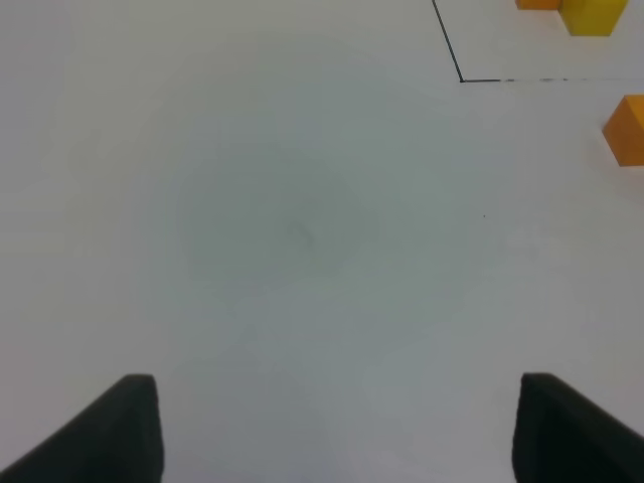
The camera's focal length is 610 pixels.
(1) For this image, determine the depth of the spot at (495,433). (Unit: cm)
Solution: 9.6cm
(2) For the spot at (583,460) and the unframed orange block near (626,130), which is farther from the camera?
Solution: the unframed orange block near (626,130)
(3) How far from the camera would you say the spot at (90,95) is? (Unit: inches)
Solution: 18.4in
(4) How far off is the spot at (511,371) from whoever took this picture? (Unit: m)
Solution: 0.366m
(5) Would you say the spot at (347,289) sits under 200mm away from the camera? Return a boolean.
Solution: false
